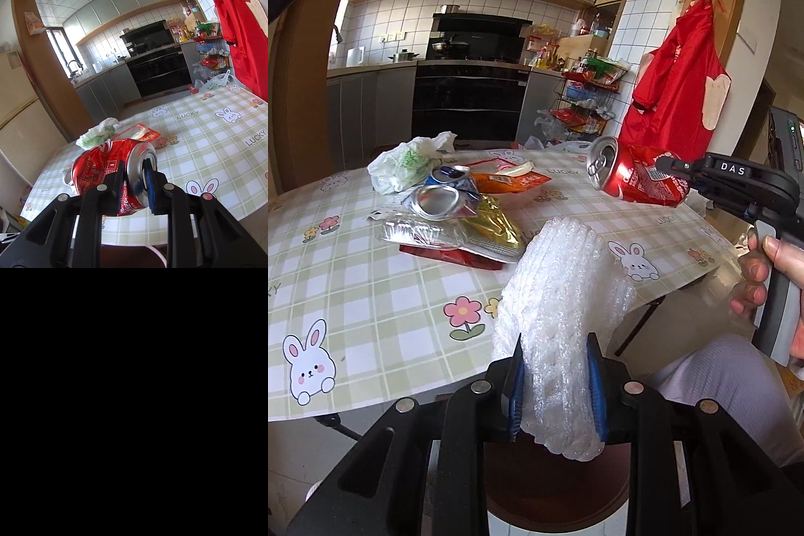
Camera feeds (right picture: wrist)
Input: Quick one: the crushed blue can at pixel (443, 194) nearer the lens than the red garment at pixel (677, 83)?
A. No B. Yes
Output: B.
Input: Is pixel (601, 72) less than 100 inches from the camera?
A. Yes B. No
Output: A.
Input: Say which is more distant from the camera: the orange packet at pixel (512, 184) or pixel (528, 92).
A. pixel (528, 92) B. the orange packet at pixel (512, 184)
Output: A.
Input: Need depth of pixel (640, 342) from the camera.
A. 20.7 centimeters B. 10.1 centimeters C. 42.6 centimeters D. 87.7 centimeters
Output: D.
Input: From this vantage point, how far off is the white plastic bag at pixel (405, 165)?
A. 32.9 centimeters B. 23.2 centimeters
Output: A.
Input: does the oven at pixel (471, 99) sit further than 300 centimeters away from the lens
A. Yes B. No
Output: B.
